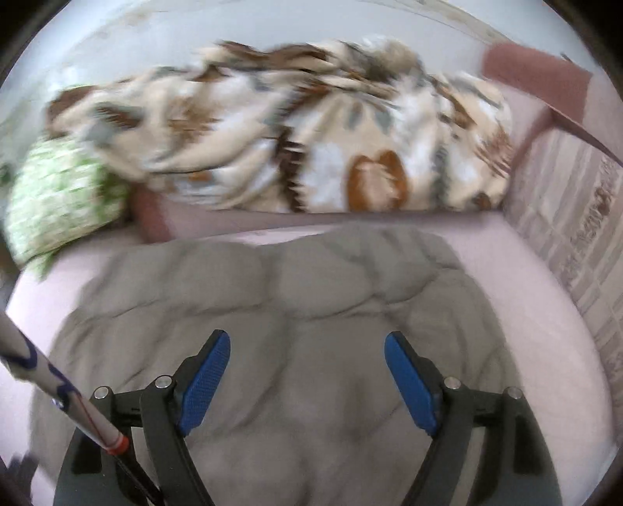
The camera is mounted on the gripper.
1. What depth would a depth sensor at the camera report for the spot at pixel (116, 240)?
37.7 cm
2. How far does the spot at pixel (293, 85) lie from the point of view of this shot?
31.4 cm
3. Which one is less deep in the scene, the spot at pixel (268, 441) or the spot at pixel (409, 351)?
the spot at pixel (409, 351)
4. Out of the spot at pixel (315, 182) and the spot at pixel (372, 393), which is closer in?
the spot at pixel (372, 393)
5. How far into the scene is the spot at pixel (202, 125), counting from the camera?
32.1 cm
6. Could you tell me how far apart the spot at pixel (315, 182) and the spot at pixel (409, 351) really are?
32.9 cm
